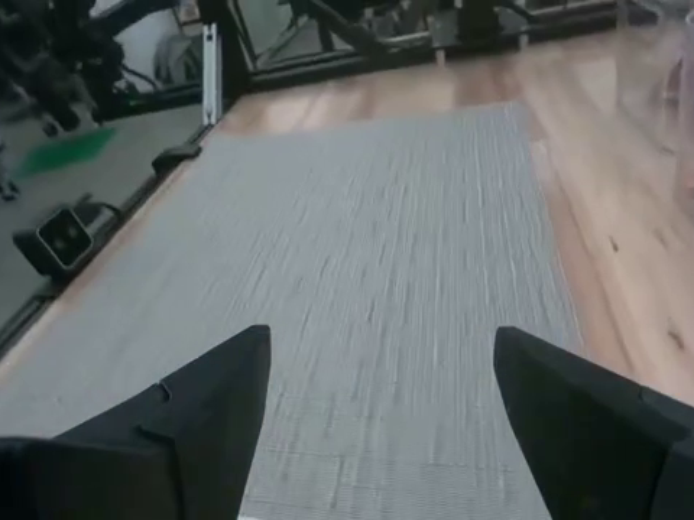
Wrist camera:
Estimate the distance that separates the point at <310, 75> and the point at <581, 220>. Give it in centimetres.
About 50.6 cm

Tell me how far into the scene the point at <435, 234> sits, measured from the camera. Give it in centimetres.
About 33.6 cm

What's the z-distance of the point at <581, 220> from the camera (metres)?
About 0.315 m

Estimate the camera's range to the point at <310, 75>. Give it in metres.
About 0.702 m

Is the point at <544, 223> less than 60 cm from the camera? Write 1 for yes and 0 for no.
1

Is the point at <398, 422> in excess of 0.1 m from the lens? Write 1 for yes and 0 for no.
1

